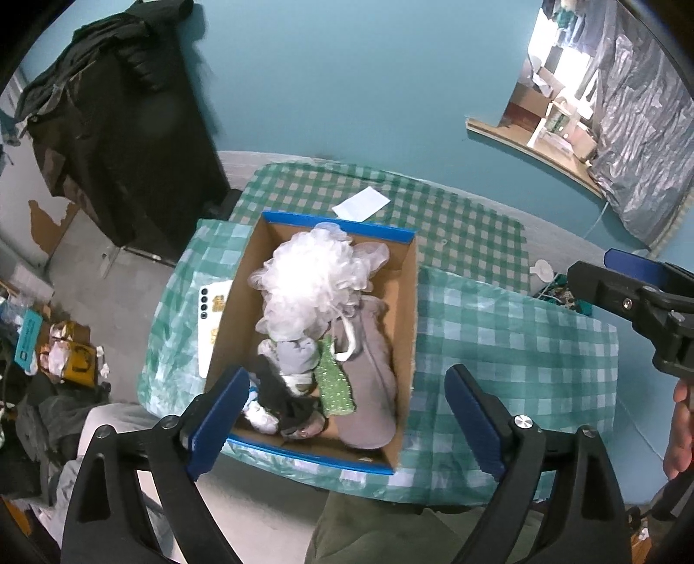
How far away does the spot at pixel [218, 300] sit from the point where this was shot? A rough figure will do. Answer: Approximately 41 centimeters.
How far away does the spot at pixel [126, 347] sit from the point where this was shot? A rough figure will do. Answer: Approximately 103 centimeters.
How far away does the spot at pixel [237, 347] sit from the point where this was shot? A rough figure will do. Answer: Approximately 34 centimeters.
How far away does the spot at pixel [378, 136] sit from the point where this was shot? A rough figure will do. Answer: Approximately 81 centimeters.
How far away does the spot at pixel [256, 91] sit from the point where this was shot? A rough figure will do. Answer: Approximately 70 centimeters.
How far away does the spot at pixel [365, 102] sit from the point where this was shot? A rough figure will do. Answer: Approximately 69 centimeters.
